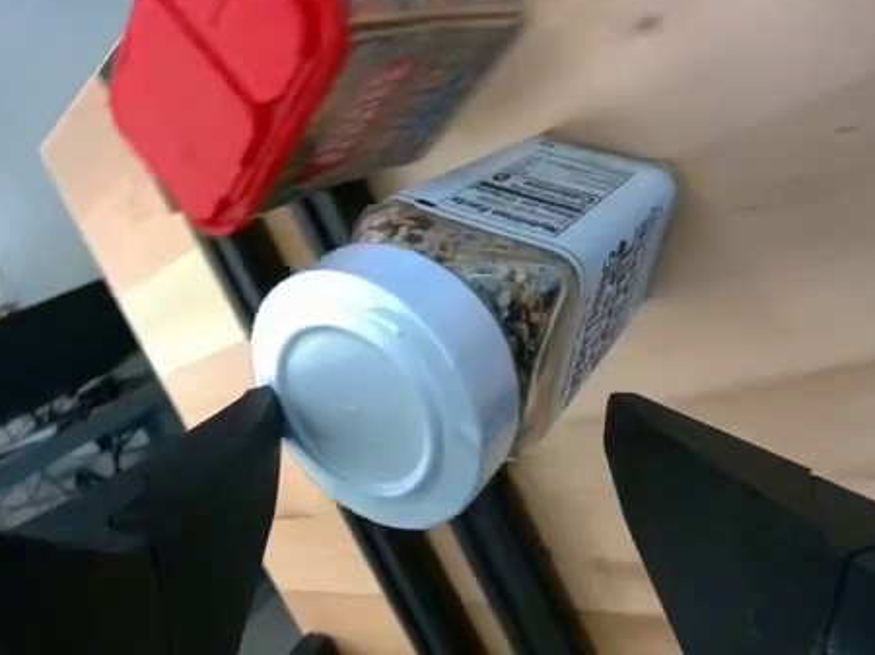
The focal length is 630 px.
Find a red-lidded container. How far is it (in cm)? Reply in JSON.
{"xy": [300, 63], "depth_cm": 10.6}
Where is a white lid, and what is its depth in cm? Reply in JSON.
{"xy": [378, 341], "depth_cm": 8.8}
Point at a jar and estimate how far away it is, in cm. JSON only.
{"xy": [430, 343], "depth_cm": 8.5}
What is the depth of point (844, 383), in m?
0.150
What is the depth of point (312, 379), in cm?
9.9
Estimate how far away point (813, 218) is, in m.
0.141
